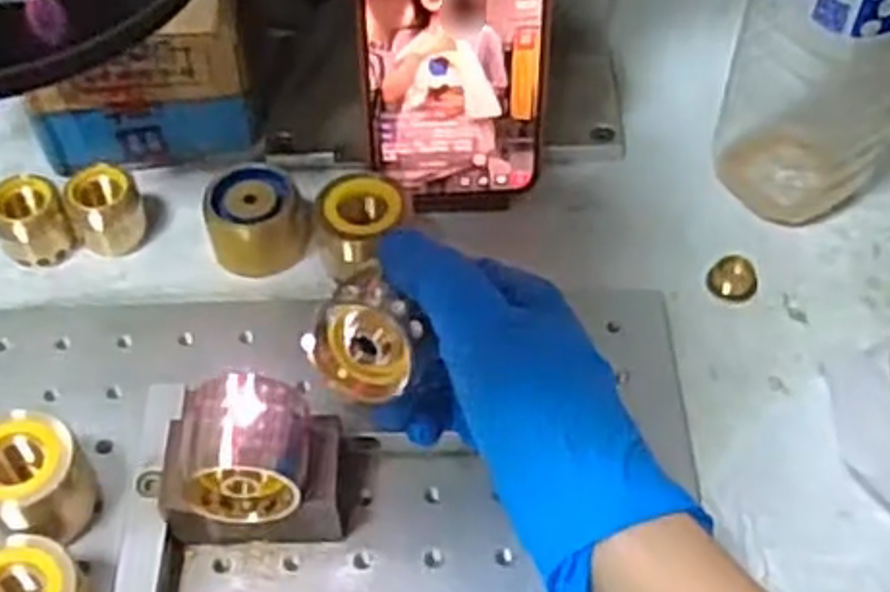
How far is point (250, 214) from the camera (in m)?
0.455
